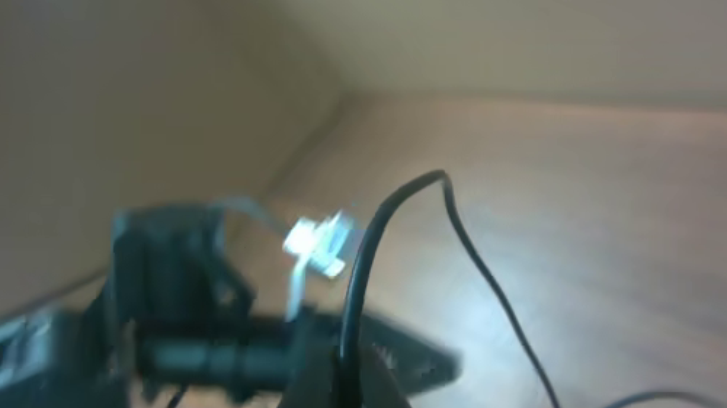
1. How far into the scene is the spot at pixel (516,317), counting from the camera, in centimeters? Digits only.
48.9
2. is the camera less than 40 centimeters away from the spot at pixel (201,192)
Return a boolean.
false
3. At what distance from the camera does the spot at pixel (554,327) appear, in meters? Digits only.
0.460
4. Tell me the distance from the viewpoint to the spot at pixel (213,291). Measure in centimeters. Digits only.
30.0
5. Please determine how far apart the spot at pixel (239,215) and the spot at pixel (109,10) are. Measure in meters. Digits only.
0.425
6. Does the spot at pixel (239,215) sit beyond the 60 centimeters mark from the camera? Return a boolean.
true
